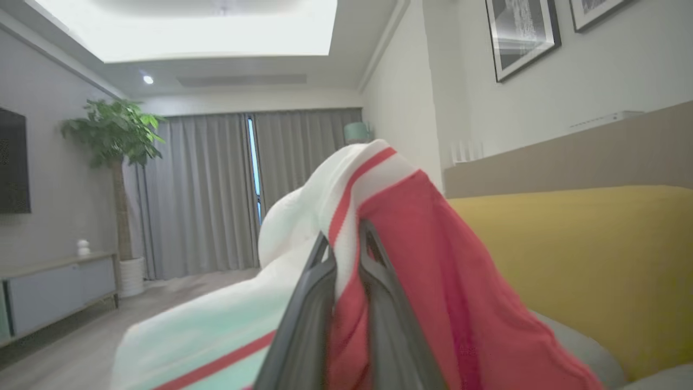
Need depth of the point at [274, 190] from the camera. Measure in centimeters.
342.7 centimeters
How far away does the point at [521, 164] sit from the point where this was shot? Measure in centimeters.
120.1 centimeters
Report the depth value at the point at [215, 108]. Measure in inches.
128.2 inches
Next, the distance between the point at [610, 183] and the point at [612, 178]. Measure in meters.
0.018 meters
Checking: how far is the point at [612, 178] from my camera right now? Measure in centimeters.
83.8 centimeters
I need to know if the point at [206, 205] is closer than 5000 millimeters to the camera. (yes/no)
yes
